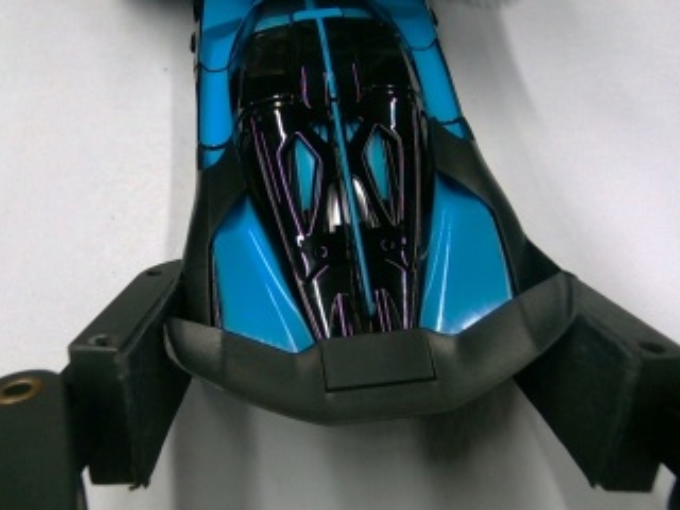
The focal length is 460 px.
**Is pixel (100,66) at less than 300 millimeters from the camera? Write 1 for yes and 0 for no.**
1

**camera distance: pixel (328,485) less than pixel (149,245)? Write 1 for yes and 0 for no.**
1

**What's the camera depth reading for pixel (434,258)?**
77 millimeters

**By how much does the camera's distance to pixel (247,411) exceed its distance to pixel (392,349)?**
35 millimeters

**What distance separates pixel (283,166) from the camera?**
83 millimeters

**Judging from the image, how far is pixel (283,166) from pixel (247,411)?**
54 millimeters

